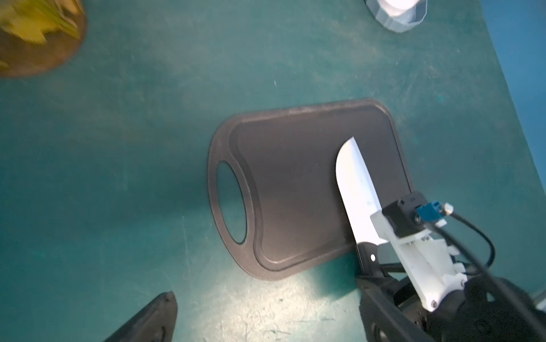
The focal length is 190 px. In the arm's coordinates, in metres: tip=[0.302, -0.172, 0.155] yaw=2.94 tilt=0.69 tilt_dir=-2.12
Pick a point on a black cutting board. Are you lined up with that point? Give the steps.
Black cutting board: pixel (279, 147)
Spot straight below the gripper: (238, 246)
Error right in the image ≈ 0.051 m
Error up in the image ≈ 0.117 m
Image right, in the arm's axes = (cos(yaw), sin(yaw)) = (cos(2.94), sin(2.94)) = (-0.980, 0.200)
Image up, in the arm's axes = (-sin(yaw), cos(yaw)) = (-0.200, -0.980)
Move = error right * image right + error up * image up = 0.051 * (-0.980, 0.200) + 0.117 * (-0.200, -0.980) = (-0.073, -0.104) m
New position = tip + move = (0.302, -0.172) + (-0.073, -0.104) = (0.229, -0.276) m
Length of the move = sqrt((-0.073)^2 + (-0.104)^2) = 0.127 m
Lined up (within 0.02 m)? 0.127 >= 0.02, so no
